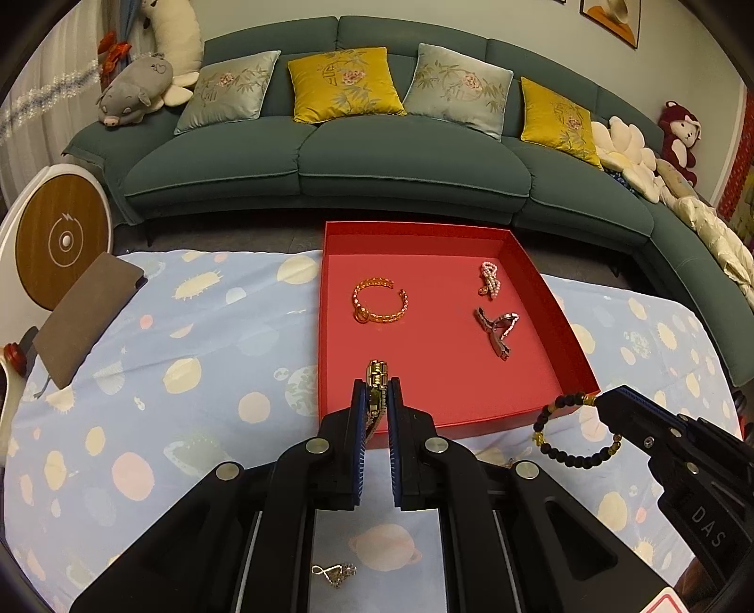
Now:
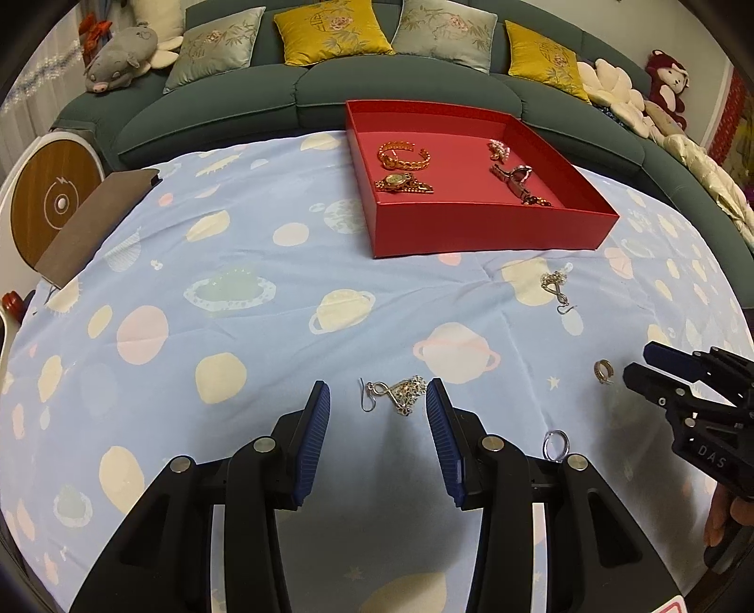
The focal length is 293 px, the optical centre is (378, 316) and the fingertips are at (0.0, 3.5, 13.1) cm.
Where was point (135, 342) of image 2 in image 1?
[127, 479]
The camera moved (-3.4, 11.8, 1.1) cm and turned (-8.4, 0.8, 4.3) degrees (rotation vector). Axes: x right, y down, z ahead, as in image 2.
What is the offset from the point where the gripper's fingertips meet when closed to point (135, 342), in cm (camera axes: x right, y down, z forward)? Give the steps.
Same point in image 1: (127, 479)
Lens distortion: too large to triangulate
Estimated depth ~ 16.1 cm
Right of the camera ~ -18.1 cm
Down from the camera ~ 1.9 cm
From the fingertips = (right, down, depth) - fingertips = (-18.1, 1.9, 16.1) - (0.0, 3.5, 13.1) = (-18.1, -1.6, 3.0) cm
Between the fingers? no
